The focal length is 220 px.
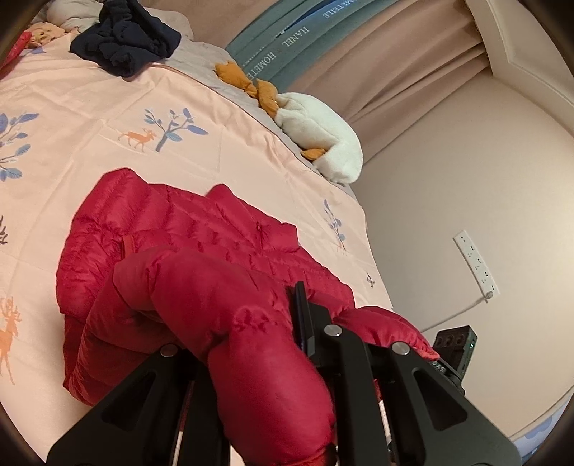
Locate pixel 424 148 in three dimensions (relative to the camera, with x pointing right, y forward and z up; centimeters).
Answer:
(98.8, 124.2, 59.5)

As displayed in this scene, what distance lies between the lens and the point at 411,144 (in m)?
1.337

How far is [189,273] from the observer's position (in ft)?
0.236

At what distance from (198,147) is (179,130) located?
0.061 meters

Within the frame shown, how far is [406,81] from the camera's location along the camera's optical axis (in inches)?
42.44

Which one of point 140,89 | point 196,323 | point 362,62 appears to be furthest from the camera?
point 362,62

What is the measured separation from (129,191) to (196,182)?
18.7 cm

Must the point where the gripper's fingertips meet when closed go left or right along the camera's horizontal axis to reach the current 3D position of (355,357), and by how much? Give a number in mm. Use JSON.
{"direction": "right", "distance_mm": 23}

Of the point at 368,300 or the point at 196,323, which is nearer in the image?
the point at 196,323

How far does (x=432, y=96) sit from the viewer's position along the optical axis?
3.808 feet

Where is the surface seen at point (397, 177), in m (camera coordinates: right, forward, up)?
(0.789, 1.359, 0.388)

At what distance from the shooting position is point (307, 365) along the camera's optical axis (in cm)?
5.4

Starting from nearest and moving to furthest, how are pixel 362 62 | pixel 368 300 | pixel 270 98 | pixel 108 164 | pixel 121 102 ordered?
pixel 108 164 → pixel 121 102 → pixel 368 300 → pixel 270 98 → pixel 362 62

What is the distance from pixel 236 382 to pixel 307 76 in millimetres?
1433

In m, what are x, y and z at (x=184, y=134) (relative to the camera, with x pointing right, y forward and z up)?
(-0.214, 0.405, 0.212)

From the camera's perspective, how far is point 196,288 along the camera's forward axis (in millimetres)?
68

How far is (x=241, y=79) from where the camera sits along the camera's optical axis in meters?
0.734

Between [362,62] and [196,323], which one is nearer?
[196,323]

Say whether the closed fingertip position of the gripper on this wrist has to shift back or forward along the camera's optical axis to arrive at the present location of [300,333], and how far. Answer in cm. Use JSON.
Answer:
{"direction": "back", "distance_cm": 5.8}

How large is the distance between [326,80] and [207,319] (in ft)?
4.758

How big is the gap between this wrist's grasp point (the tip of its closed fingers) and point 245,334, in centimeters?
7.5

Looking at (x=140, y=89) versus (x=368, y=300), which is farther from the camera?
(x=368, y=300)

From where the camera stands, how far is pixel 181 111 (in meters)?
0.446

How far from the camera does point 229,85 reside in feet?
2.232

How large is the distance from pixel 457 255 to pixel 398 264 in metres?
0.366

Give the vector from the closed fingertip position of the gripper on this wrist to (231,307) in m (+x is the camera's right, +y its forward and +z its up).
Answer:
(-0.016, -0.069, 0.012)

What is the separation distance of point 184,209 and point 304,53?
4.078ft
